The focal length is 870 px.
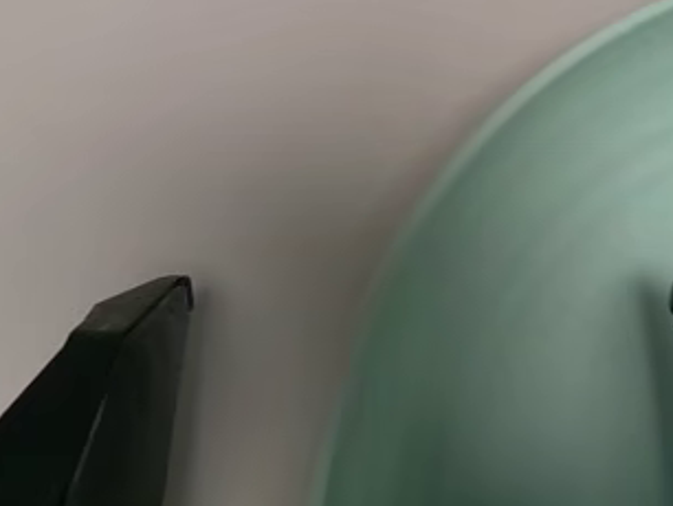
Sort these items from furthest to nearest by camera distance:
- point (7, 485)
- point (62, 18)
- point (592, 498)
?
point (62, 18), point (592, 498), point (7, 485)

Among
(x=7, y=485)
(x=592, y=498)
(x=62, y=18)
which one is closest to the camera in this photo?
(x=7, y=485)

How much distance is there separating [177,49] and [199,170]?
0.023 m

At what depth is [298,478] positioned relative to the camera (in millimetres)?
130

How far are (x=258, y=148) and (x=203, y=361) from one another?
37 millimetres

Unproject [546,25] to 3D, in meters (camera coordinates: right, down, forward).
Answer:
(0.038, -0.041, 0.150)

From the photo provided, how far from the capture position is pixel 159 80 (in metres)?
0.147

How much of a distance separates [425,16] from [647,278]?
0.194ft

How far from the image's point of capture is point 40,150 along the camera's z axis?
0.144 metres

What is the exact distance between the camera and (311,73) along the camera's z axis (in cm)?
14.8

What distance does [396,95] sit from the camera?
0.146 m

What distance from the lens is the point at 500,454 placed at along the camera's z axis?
131 millimetres

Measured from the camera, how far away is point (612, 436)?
131 mm

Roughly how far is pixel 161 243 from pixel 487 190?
0.054 meters

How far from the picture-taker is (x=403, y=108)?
0.479 feet

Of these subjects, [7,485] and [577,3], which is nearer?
[7,485]

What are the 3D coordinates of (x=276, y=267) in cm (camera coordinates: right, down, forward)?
(-1.0, 0.2, 13.9)

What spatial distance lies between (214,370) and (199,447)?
12mm

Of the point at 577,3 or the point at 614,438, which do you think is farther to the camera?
the point at 577,3

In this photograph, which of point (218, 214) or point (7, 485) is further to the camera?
point (218, 214)

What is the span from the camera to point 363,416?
13.1cm

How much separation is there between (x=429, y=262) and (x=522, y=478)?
0.036m

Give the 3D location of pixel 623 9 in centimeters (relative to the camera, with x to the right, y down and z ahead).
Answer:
(5.2, -4.4, 15.1)
